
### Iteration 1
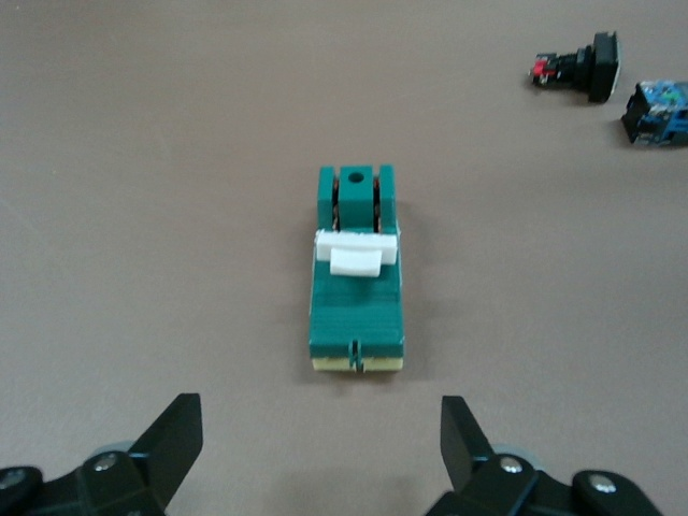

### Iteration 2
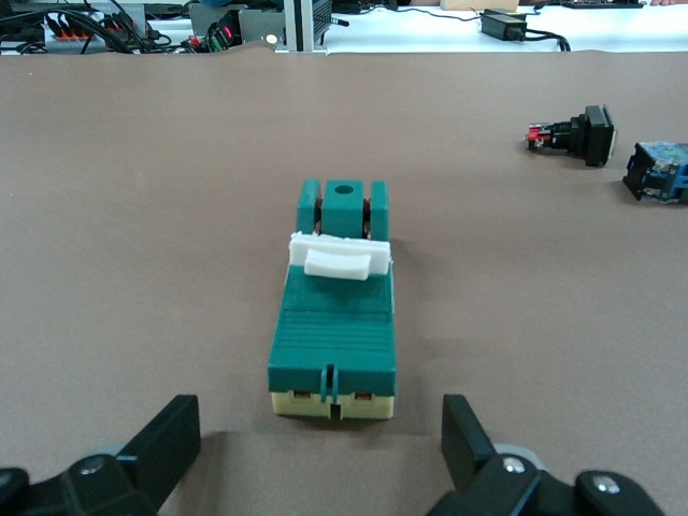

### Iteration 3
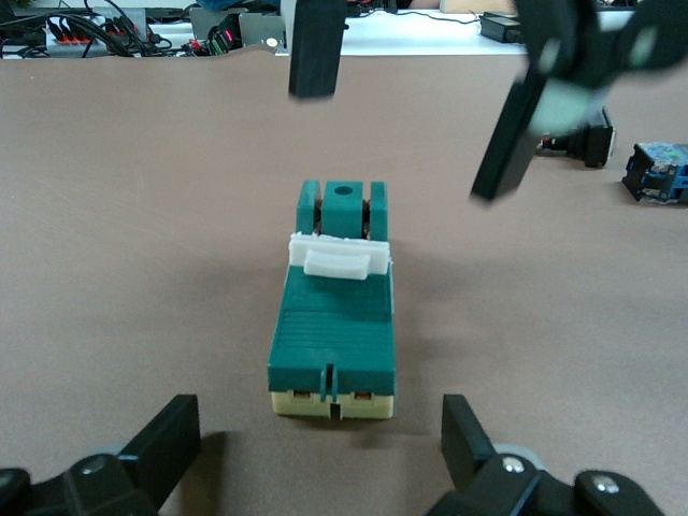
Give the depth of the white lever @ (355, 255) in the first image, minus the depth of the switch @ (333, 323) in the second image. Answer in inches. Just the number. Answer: 1.5
